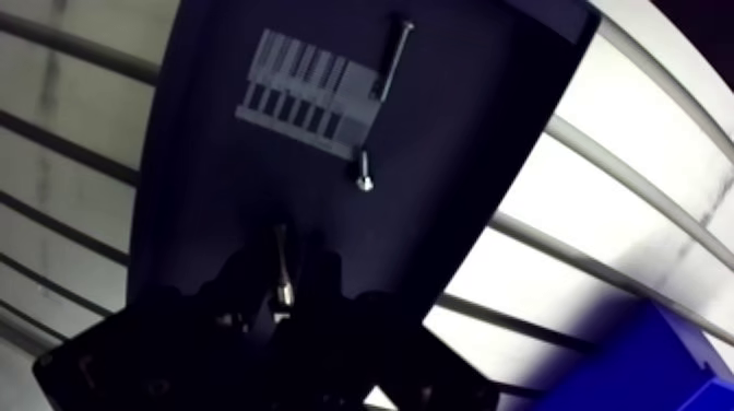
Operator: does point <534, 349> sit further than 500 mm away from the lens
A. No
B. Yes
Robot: A. No
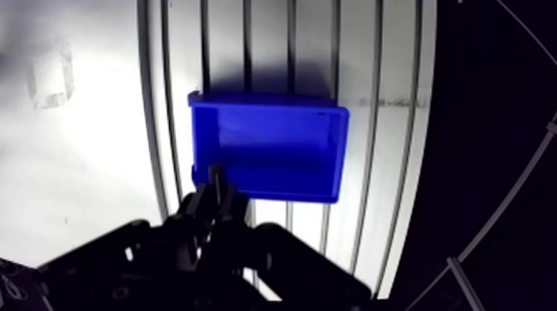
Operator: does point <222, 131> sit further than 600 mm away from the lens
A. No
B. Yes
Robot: A. No
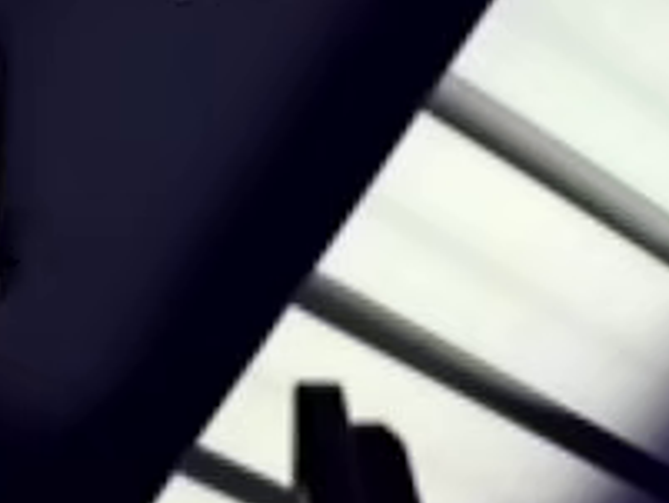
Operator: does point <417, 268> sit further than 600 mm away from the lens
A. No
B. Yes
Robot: A. No
